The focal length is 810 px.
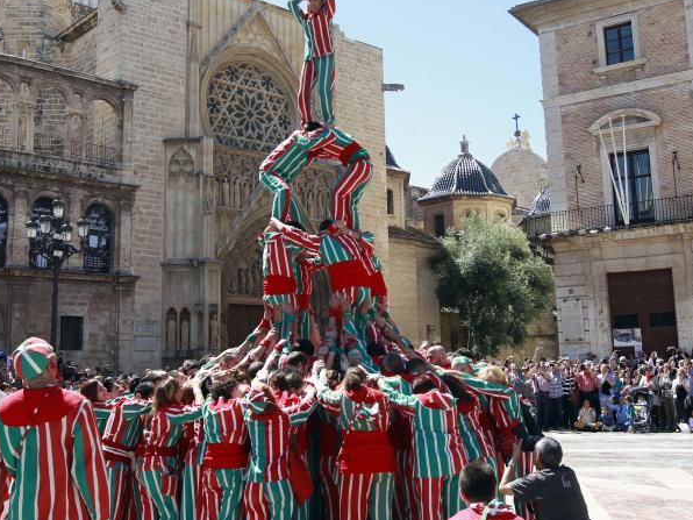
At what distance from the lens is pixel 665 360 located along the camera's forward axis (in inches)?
891

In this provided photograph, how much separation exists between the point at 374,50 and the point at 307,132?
1082 inches

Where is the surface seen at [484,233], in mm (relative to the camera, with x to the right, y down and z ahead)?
(6588, -1289, 38602)

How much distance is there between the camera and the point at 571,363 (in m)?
21.0

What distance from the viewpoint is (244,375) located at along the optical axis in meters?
8.57

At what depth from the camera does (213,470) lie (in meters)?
6.65

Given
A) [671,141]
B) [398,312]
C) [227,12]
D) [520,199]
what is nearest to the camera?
[671,141]

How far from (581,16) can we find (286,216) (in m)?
19.2

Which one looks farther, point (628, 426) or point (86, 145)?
point (86, 145)

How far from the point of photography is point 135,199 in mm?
27111

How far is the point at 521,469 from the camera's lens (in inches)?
305

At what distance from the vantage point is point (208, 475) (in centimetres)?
668

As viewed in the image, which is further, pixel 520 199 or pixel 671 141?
pixel 520 199

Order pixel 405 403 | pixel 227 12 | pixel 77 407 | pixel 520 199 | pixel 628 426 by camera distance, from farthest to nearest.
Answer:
pixel 520 199 > pixel 227 12 > pixel 628 426 > pixel 405 403 > pixel 77 407

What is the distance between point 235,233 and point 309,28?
18.7m

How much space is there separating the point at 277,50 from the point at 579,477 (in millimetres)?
24045

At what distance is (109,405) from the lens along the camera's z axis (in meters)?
7.55

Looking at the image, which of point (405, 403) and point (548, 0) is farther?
point (548, 0)

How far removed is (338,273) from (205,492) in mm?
3240

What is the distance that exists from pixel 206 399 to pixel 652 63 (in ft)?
69.1

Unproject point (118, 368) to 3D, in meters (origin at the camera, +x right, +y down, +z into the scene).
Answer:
(-7.22, 3.41, 25.67)

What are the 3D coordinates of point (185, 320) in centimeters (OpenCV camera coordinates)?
(-543, 203, 2732)

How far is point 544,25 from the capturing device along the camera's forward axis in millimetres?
26227
